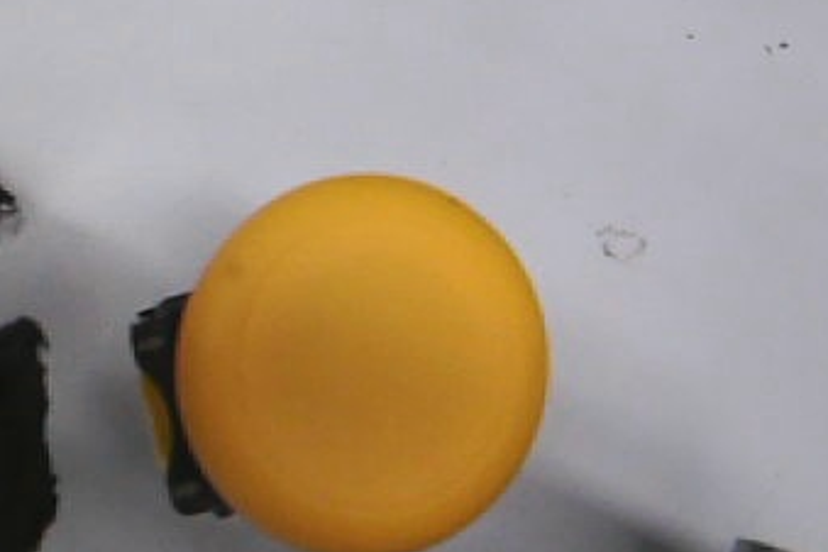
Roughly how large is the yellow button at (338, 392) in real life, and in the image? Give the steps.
Actual span ≈ 3.8 cm
Opposite edges: (230, 501), (497, 233)
Span in pixels = √((497 − 230)² + (501 − 233)²) = 378 px
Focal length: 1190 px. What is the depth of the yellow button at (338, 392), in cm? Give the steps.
Depth = focal length × actual span / span in pixels = 1190 × 3.8 / 378 = 12.0 cm
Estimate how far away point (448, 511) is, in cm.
12.1
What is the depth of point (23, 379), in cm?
9.8
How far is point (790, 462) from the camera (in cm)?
21.4
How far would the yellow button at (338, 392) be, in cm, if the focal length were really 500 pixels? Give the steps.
Depth = focal length × actual span / span in pixels = 500 × 3.8 / 378 = 5.0 cm
